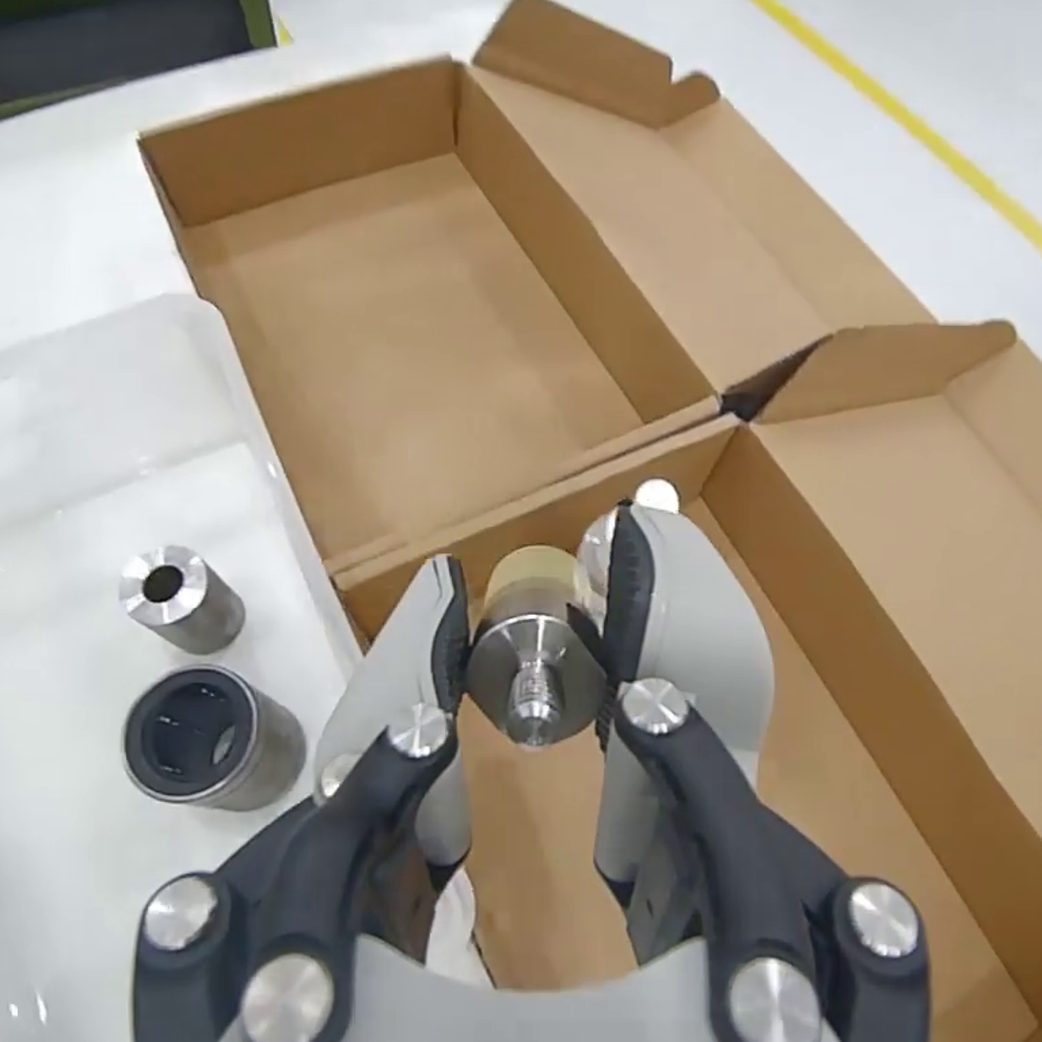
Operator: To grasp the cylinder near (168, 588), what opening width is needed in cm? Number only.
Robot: 3.7
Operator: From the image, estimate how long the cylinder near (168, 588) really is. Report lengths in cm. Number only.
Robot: 5.8
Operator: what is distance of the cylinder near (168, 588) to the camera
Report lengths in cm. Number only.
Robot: 29.3
